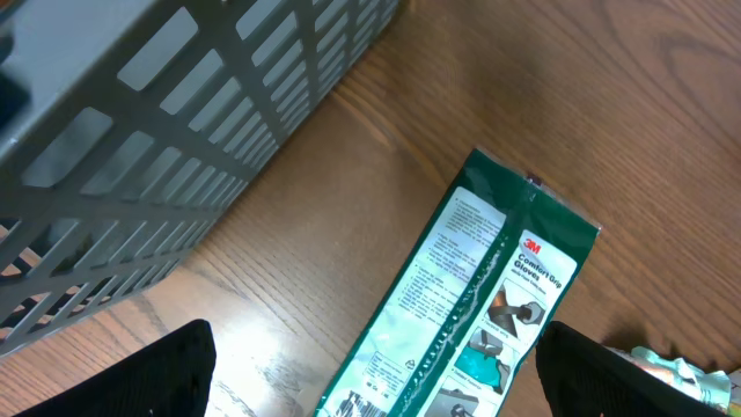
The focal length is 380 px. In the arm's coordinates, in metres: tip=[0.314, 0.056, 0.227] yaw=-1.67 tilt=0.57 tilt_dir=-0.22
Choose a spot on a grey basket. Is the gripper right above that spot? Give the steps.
Grey basket: at (137, 150)
Spot straight below the gripper: (350, 277)
Offset right in the picture ~ -0.078 m
Offset up in the picture ~ 0.056 m
Picture right, in the arm's axes = (cos(yaw), sin(yaw)) = (cos(-1.67), sin(-1.67)) = (-0.099, -0.995)
Picture up, in the arm's axes = (-sin(yaw), cos(yaw)) = (0.995, -0.099)
Move = offset right * picture right + offset up * picture up = -0.078 * (-0.099, -0.995) + 0.056 * (0.995, -0.099) = (0.063, 0.072) m
Target = tip + move = (0.314, 0.056) + (0.063, 0.072) = (0.377, 0.128) m
Length of the move = sqrt(0.063**2 + 0.072**2) = 0.096 m
Lined up (within 0.02 m)? 0.096 >= 0.02, so no
